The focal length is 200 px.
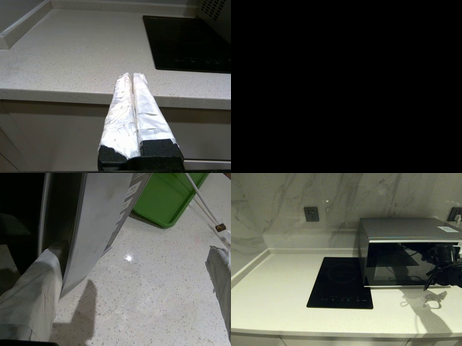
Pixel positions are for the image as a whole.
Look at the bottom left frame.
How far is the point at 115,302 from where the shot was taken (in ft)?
0.940

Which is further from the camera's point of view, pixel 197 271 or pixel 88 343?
pixel 197 271

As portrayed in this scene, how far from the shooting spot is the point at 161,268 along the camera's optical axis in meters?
0.347

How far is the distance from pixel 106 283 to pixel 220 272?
20.5 centimetres

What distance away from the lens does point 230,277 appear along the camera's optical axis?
0.319 feet

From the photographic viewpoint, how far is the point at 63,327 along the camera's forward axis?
24.7 centimetres

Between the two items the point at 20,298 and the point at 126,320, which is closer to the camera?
the point at 20,298

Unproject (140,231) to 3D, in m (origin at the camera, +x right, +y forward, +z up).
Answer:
(0.047, 0.375, 0.053)

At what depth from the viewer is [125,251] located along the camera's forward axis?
1.116ft

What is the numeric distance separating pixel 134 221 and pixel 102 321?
199 mm

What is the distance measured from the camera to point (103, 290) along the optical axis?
0.290 m

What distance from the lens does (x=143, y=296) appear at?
1.006 ft

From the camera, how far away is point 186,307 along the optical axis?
0.324 metres

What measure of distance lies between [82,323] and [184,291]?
0.599 feet

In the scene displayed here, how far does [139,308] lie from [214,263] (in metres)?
0.195

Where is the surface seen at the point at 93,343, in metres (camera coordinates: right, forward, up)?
(-0.027, 0.249, -0.104)

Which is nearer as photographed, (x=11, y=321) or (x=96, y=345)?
(x=11, y=321)
